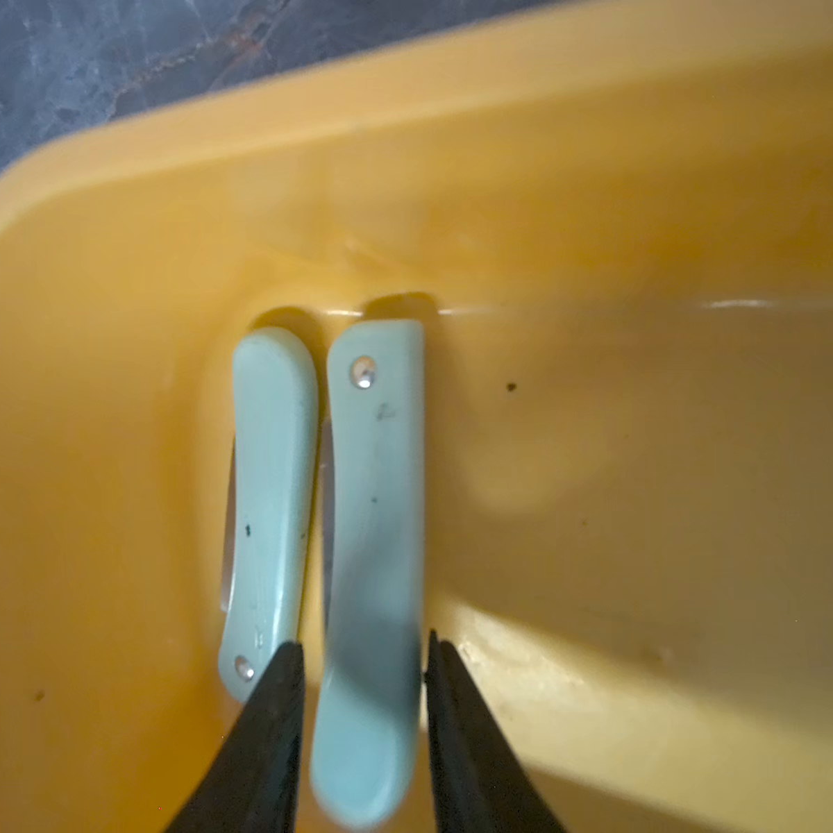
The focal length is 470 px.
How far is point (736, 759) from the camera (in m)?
0.090
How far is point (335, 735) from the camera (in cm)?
9.4
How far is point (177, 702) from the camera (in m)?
0.122
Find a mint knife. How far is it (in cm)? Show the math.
Location: (375, 504)
Edge pixels: (326, 572), (424, 576)
Size in pixels = sqrt((424 - 326)^2 + (576 - 572)^2) = 98 px
Real size ≈ 2.0 cm
Distance = focal length * real size / size in pixels = 470 * 2.0 / 98 = 9.6 cm
